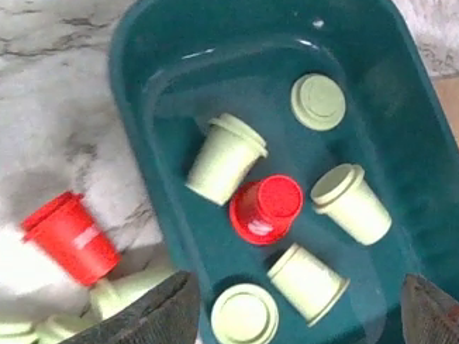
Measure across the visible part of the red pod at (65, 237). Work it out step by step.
Real span ≈ 4.4 cm
Edges: (44, 205), (95, 282)
Span in the image = √((95 − 44)² + (282 − 205)²) = 92 px
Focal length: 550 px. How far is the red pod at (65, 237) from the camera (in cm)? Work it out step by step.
Distance from the camera = focal length × real span / span in the image = 550 × 4.4 / 92 = 26.3 cm
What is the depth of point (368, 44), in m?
0.327
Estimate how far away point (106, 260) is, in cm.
27.2
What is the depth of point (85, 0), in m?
0.315
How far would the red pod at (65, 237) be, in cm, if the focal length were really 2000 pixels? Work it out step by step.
Distance from the camera = focal length × real span / span in the image = 2000 × 4.4 / 92 = 95.7 cm
